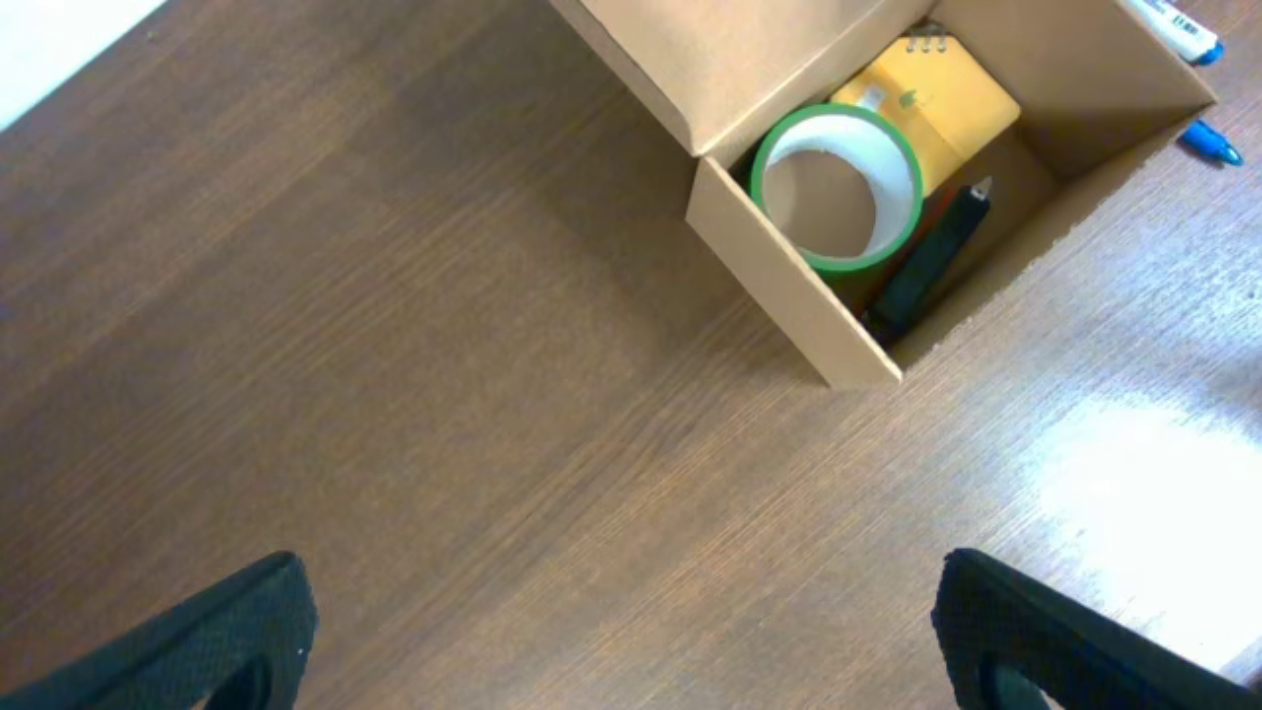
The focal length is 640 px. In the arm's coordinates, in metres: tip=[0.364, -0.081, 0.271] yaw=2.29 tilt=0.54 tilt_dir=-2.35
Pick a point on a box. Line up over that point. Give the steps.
Box: at (724, 62)
Where the gripper would land: (652, 455)
Offset right in the picture: about 0.034 m
Offset up in the picture: about 0.182 m
Picture right, in the arm's axes = (cos(yaw), sin(yaw)) = (cos(2.29), sin(2.29)) = (-0.659, 0.752)
Picture up, in the arm's axes = (-sin(yaw), cos(yaw)) = (-0.752, -0.659)
Move = offset right * picture right + offset up * picture up = 0.034 * (-0.659, 0.752) + 0.182 * (-0.752, -0.659) = (-0.159, -0.094) m
Target = tip + move = (0.364, -0.081) + (-0.159, -0.094) = (0.205, -0.175) m
Length of the move = sqrt((-0.159)^2 + (-0.094)^2) = 0.185 m
Lined up before moving (within 0.02 m)? 0.185 >= 0.02, so no
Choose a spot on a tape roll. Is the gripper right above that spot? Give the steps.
Tape roll: at (835, 129)
Where the gripper would land: (652, 455)
Offset right in the picture: about 0.101 m
Offset up in the picture: about 0.180 m
Picture right, in the arm's axes = (cos(yaw), sin(yaw)) = (cos(2.29), sin(2.29)) = (-0.659, 0.752)
Picture up, in the arm's axes = (-sin(yaw), cos(yaw)) = (-0.752, -0.659)
Move = offset right * picture right + offset up * picture up = 0.101 * (-0.659, 0.752) + 0.180 * (-0.752, -0.659) = (-0.202, -0.043) m
Target = tip + move = (0.364, -0.081) + (-0.202, -0.043) = (0.162, -0.124) m
Length of the move = sqrt((-0.202)^2 + (-0.043)^2) = 0.207 m
Lined up (within 0.02 m)? 0.207 >= 0.02, so no
